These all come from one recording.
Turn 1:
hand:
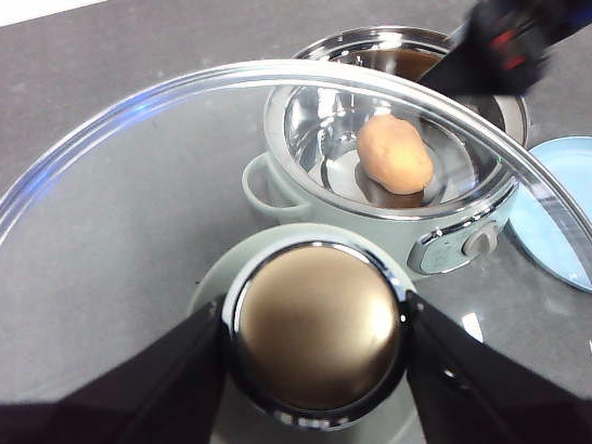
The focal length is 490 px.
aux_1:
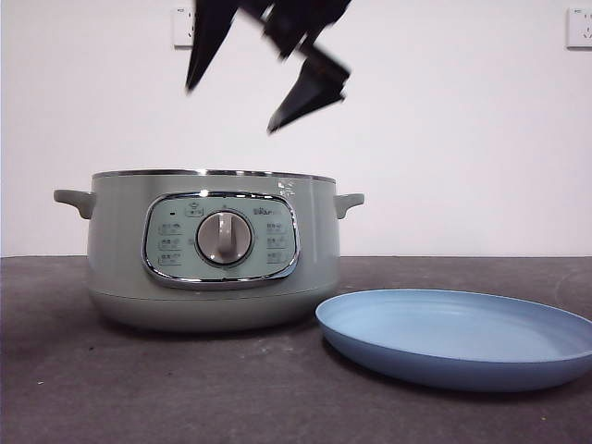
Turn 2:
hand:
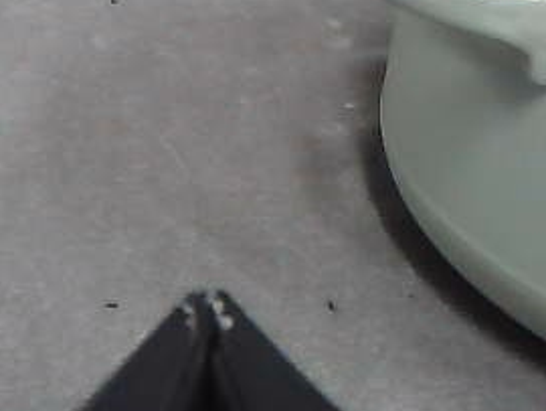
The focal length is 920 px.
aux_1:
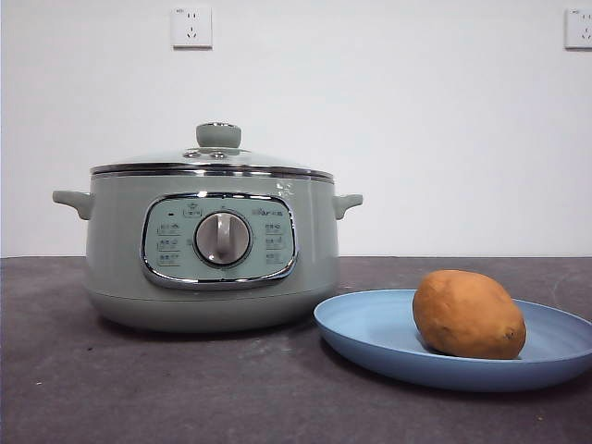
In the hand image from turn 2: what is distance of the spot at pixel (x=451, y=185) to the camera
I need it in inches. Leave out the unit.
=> 11.2
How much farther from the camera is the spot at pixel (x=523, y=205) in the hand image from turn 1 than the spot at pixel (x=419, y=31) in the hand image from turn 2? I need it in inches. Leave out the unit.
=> 9.4
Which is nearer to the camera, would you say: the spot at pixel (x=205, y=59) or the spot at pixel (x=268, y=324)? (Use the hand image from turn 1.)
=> spot at pixel (x=268, y=324)
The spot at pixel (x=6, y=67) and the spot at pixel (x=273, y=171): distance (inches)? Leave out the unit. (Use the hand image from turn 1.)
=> 20.2
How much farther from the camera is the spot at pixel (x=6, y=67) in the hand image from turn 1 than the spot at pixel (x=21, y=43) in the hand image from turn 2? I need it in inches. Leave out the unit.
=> 10.5
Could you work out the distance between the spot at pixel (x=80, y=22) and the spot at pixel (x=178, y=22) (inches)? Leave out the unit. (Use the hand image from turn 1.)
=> 5.9
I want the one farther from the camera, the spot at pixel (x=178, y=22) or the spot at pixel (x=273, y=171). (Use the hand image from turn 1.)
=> spot at pixel (x=178, y=22)
